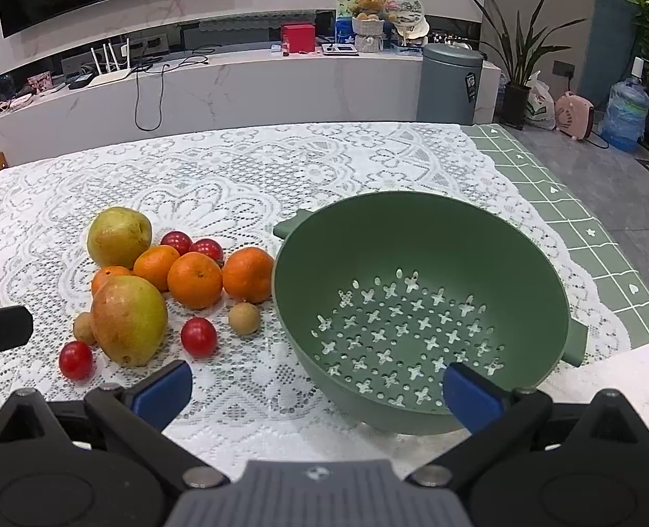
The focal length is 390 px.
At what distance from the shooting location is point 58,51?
139.4cm

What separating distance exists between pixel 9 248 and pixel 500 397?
0.556 metres

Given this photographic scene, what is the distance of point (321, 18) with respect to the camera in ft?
5.204

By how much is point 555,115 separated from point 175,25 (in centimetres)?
201.6

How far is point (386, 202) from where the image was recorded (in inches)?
12.20

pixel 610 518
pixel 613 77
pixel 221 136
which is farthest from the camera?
pixel 613 77

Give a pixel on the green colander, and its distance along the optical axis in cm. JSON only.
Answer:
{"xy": [423, 307], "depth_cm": 32.8}

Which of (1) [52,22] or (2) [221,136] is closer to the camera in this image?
(2) [221,136]

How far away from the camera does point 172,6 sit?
4.578 feet

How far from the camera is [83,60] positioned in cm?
144.6

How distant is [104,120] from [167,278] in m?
1.580

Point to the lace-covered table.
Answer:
(231, 167)

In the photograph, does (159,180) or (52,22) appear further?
(52,22)

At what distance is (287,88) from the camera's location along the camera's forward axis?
152.4cm

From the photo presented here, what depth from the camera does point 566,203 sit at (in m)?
0.464

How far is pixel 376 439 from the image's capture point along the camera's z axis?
0.241 meters

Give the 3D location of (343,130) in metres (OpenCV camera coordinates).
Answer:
(0.031, -0.215, 0.603)

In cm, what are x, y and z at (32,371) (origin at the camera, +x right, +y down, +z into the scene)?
(-25.8, 9.4, 26.4)

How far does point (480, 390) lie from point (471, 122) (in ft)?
5.325
